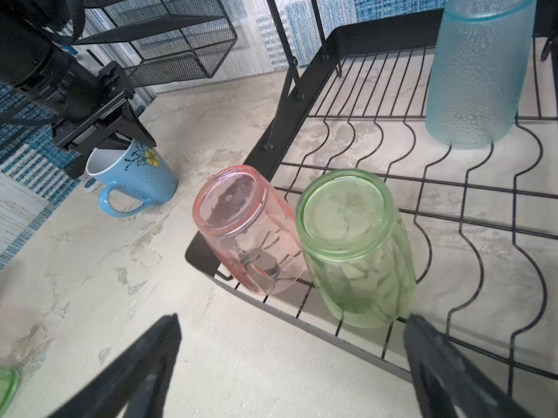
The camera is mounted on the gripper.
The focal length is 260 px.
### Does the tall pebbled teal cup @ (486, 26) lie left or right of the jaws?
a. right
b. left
a

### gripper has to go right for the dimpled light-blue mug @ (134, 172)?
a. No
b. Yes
a

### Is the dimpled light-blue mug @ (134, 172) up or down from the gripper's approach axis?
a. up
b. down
b

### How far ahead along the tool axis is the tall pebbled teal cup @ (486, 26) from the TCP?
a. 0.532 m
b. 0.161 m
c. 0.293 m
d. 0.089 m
b

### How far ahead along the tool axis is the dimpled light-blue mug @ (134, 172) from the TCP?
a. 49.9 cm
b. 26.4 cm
b

